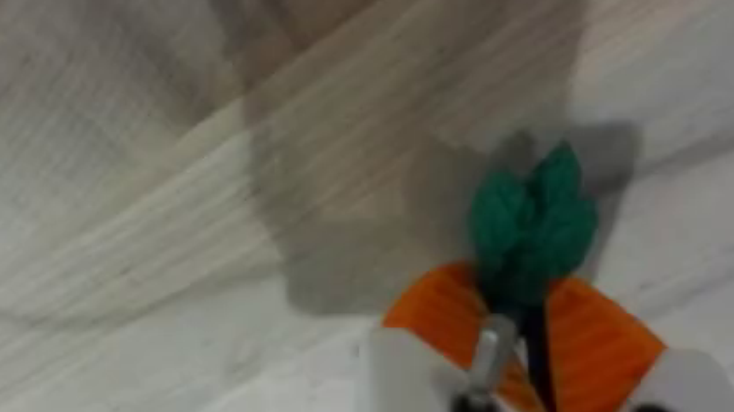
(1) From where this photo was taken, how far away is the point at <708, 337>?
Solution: around 25 centimeters
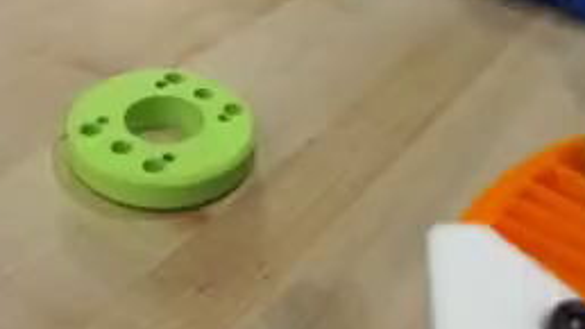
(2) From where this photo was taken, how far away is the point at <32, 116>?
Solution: around 43 centimeters
